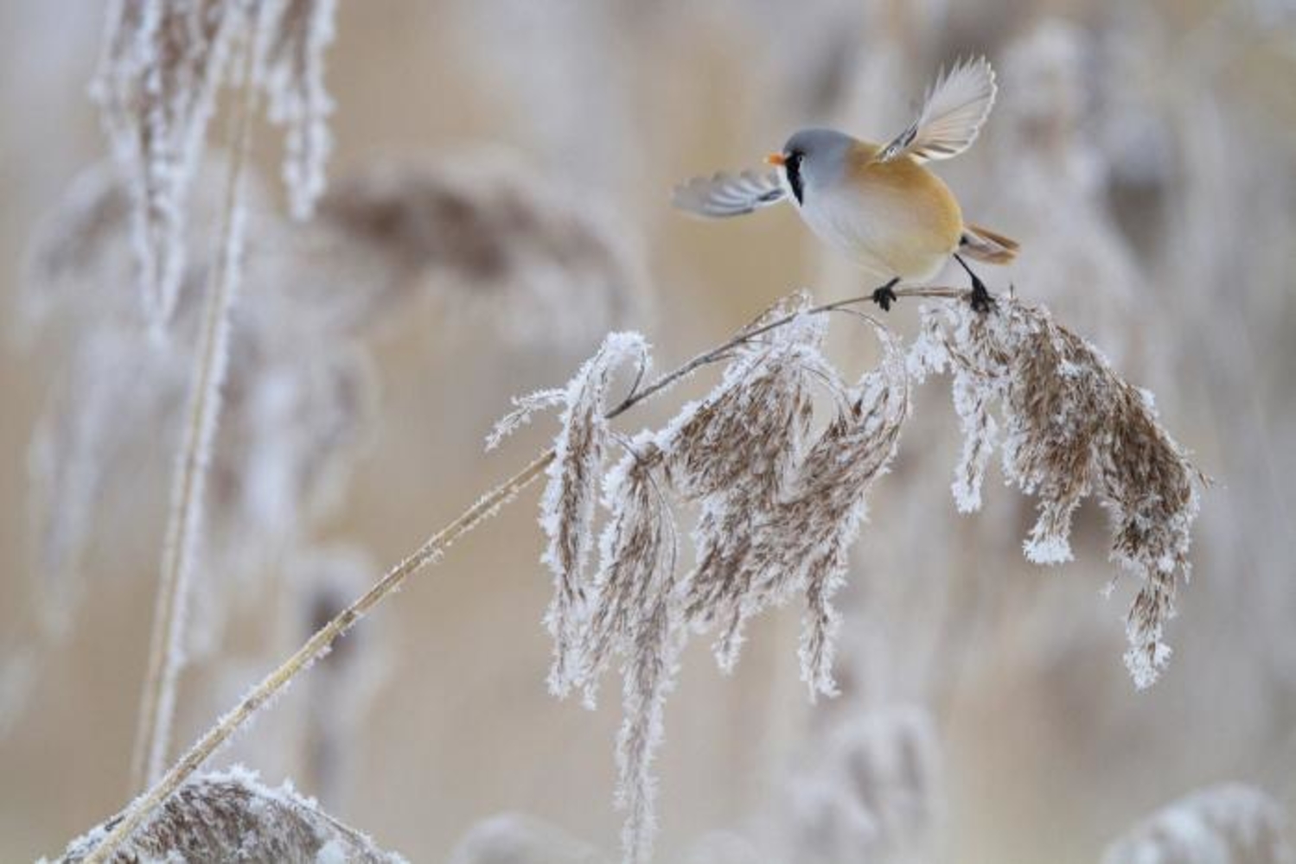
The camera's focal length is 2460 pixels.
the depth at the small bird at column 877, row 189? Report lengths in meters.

It's 0.712 m away.

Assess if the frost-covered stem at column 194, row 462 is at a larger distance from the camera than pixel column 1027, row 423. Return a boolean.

true

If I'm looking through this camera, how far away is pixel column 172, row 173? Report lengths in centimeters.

Close to 82.1 cm.

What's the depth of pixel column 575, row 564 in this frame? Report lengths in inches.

26.4 in or so.

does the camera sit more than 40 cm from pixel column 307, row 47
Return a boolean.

true

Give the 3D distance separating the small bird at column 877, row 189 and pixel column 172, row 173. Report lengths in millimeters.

Roughly 251 mm.

